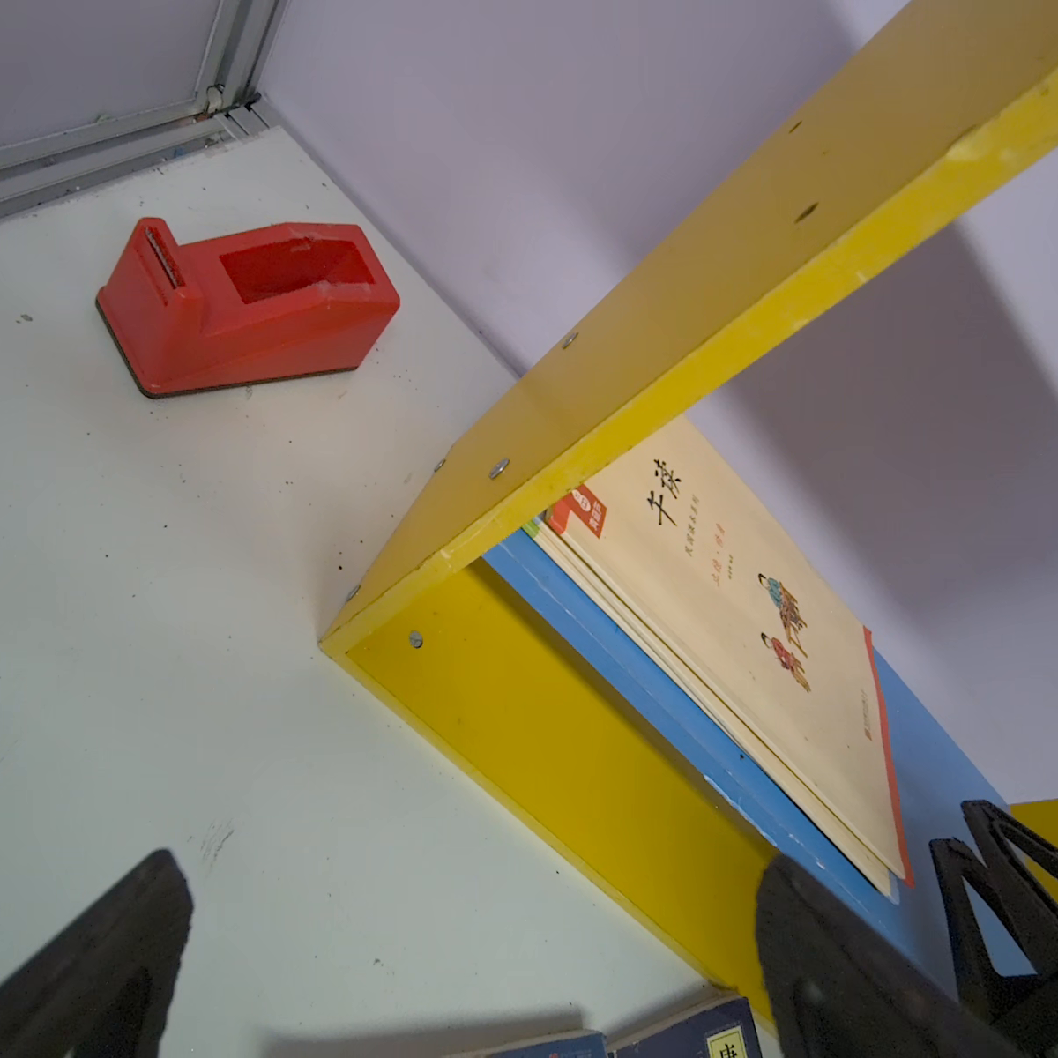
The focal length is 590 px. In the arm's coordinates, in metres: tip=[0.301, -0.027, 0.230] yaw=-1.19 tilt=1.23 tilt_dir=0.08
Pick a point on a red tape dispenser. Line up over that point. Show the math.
Red tape dispenser: pixel (270, 302)
Spot straight below the gripper: (117, 964)
Gap right in the image: about -0.036 m (measured parallel to the ground, though from here the point appears right of the landing spot)
Gap up in the image: about 0.271 m
Image right, in the arm's axes = (cos(yaw), sin(yaw)) = (cos(-1.19), sin(-1.19)) = (0.372, -0.928)
Image up, in the arm's axes = (-sin(yaw), cos(yaw)) = (0.928, 0.372)
Move = gap right * image right + gap up * image up = -0.036 * (0.372, -0.928) + 0.271 * (0.928, 0.372) = (0.238, 0.134) m
New position = tip + move = (0.301, -0.027) + (0.238, 0.134) = (0.539, 0.107) m
Distance to move = sqrt(0.238^2 + 0.134^2) = 0.273 m
Lined up before the move (within 0.02 m)? 0.273 >= 0.02, so no
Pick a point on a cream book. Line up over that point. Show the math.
Cream book: pixel (669, 541)
Spot straight below the gripper: (117, 964)
Gap right in the image: about 0.154 m
Gap up in the image: about 0.158 m
Image right, in the arm's axes = (cos(yaw), sin(yaw)) = (cos(-1.19), sin(-1.19)) = (0.372, -0.928)
Image up, in the arm's axes = (-sin(yaw), cos(yaw)) = (0.928, 0.372)
Move = gap right * image right + gap up * image up = 0.154 * (0.372, -0.928) + 0.158 * (0.928, 0.372) = (0.204, -0.084) m
New position = tip + move = (0.301, -0.027) + (0.204, -0.084) = (0.505, -0.111) m
Distance to move = sqrt(0.204^2 + (-0.084)^2) = 0.221 m
Lined up before the move (within 0.02 m)? 0.221 >= 0.02, so no
